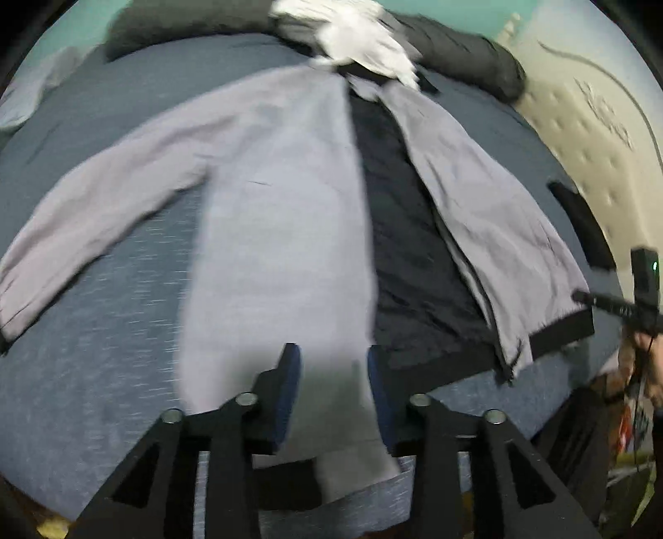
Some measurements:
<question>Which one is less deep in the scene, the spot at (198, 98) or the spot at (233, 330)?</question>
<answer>The spot at (233, 330).</answer>
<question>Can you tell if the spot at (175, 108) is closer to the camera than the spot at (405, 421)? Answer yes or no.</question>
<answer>No.</answer>
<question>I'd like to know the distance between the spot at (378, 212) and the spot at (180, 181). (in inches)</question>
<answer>9.4 inches.</answer>
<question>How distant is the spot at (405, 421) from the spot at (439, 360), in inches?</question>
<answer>7.0 inches.</answer>
